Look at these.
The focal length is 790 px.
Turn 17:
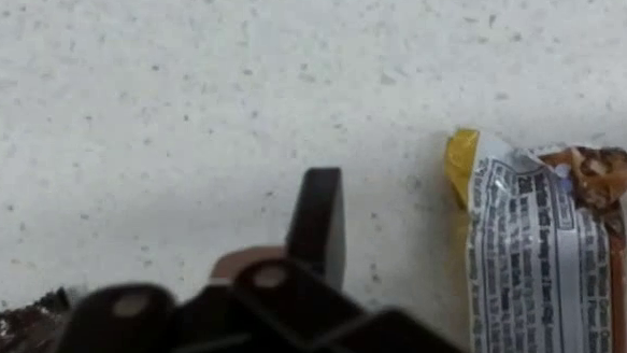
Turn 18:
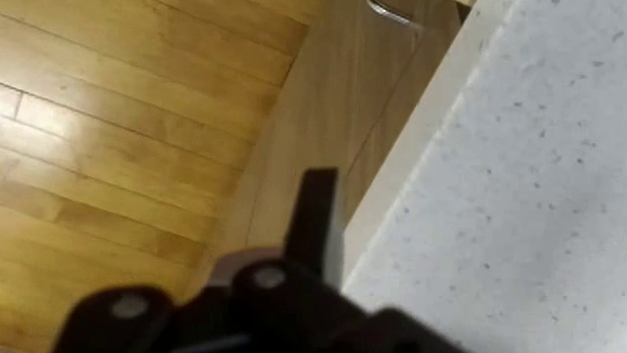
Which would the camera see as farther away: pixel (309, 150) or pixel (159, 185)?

Pixel (159, 185), by depth.

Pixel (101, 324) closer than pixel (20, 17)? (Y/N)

Y.

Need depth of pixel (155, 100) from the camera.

Close to 50.6 inches.

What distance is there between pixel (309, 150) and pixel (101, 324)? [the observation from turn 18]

Straight line: 22.7 inches.

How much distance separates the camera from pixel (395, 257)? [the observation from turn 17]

8.9 inches.

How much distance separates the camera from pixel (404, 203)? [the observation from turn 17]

Somewhere near 8.8 inches.

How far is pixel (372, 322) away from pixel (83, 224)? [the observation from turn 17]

It comes to 6.6 inches.

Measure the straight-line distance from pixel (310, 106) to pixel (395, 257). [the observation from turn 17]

Straight line: 2.0 inches.

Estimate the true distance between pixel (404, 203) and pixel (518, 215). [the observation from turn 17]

They're about 1.3 inches apart.

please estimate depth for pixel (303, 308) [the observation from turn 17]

Looks like 4.4 inches.

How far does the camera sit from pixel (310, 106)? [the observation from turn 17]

Pixel (310, 106) sits about 8.8 inches away.

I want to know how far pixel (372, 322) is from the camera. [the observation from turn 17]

Roughly 3.9 inches from the viewpoint.

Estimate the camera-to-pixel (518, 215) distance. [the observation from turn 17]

That's 8.1 inches.

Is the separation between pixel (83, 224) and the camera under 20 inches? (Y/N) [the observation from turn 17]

Y.

